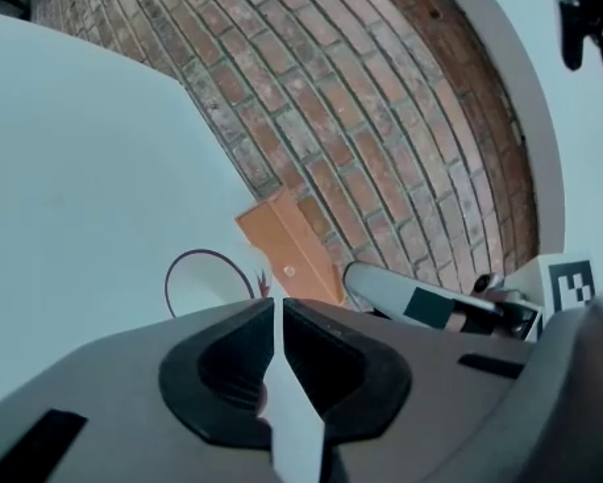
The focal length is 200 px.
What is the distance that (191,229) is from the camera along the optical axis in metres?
0.204

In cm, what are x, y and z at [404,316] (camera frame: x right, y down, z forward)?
(6.5, 4.9, 12.1)

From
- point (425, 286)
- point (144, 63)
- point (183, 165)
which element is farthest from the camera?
point (144, 63)

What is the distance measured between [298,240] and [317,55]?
1.217 feet

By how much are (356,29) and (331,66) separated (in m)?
0.108

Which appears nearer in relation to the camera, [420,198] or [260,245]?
[260,245]

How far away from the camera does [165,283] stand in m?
0.136

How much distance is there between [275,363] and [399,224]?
0.376m

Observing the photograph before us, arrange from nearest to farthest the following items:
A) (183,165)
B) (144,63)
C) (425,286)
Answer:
(425,286) → (183,165) → (144,63)

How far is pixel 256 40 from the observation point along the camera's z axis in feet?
0.906

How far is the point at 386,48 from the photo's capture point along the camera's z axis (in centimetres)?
28.3

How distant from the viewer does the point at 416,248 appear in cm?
46.4

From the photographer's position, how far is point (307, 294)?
0.351m

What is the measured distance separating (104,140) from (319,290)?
0.362 meters

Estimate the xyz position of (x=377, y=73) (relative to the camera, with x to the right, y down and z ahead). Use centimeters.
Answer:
(16.8, -33.3, 30.8)

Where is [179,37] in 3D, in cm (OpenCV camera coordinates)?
(-27.6, -46.7, 25.6)

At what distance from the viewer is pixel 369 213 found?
1.416ft

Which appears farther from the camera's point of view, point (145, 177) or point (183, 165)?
point (183, 165)

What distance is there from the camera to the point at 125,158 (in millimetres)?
142

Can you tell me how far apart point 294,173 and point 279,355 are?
32.9 centimetres

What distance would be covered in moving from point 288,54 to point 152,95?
28.1cm

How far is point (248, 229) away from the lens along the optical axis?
305 millimetres
